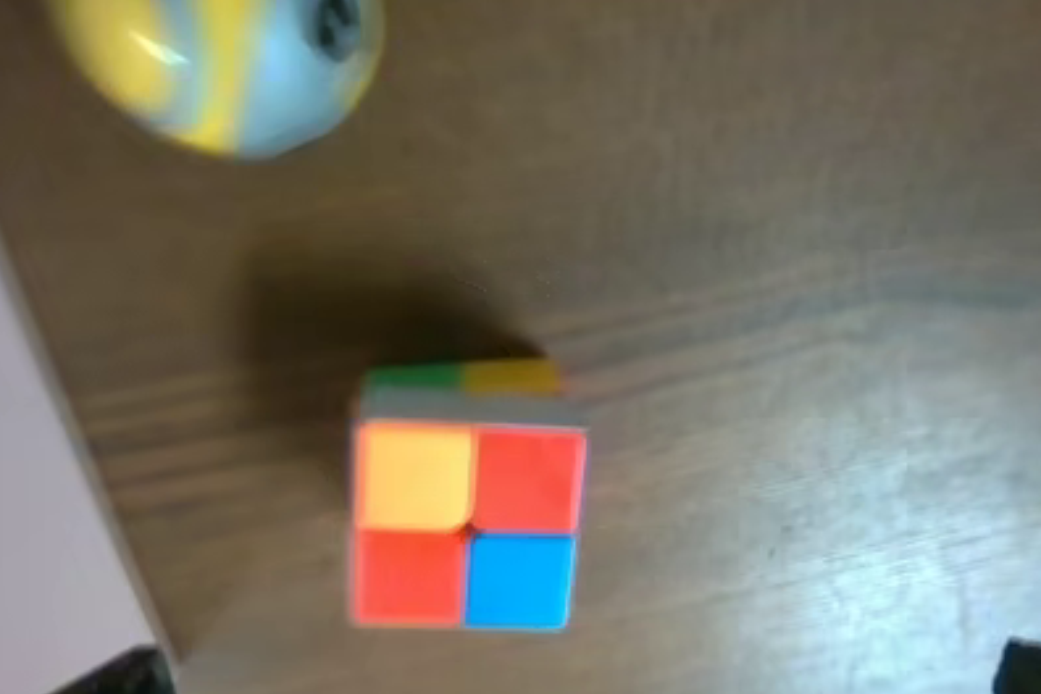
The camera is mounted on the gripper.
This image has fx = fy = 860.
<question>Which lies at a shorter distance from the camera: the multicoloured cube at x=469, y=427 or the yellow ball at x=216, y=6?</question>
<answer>the yellow ball</answer>
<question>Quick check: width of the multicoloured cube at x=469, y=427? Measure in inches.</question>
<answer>roughly 2.0 in</answer>
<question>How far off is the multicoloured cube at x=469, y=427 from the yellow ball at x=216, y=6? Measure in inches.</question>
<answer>roughly 3.7 in</answer>
